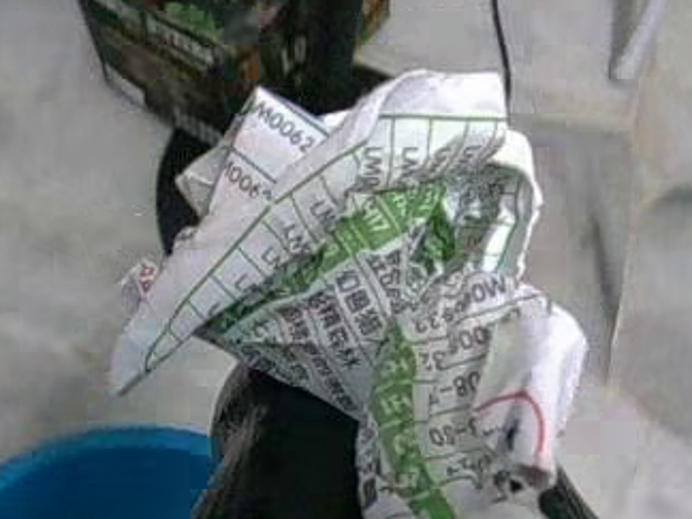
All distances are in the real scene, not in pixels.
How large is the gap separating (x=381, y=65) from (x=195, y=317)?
822mm

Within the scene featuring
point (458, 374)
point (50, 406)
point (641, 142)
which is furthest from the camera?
point (641, 142)

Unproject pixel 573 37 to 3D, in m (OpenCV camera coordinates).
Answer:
(0.225, -0.220, 0.898)

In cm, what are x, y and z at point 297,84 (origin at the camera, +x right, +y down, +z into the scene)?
(-4.5, -15.7, 79.4)

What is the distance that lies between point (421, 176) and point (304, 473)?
0.085ft

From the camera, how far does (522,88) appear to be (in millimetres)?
869

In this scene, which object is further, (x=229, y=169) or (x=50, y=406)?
(x=50, y=406)

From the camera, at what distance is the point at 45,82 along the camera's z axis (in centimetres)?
83.8

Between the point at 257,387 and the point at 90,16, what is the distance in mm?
758

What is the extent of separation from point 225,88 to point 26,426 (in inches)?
12.80

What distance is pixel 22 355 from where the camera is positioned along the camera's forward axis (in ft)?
2.397

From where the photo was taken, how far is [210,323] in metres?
0.073

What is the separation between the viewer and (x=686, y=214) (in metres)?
0.837

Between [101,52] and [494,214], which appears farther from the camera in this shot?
[101,52]

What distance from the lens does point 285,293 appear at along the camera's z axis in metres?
0.073

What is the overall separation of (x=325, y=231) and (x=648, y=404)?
741 mm

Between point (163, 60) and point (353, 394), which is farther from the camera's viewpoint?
point (163, 60)

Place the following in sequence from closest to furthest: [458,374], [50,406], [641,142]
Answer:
1. [458,374]
2. [50,406]
3. [641,142]

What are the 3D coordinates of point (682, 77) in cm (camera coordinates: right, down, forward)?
(33.0, -17.8, 89.2)

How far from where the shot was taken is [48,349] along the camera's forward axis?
2.411ft

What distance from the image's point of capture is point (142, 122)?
2.715 feet

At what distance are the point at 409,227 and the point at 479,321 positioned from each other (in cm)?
1.0

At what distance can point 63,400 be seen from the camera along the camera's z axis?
0.717m
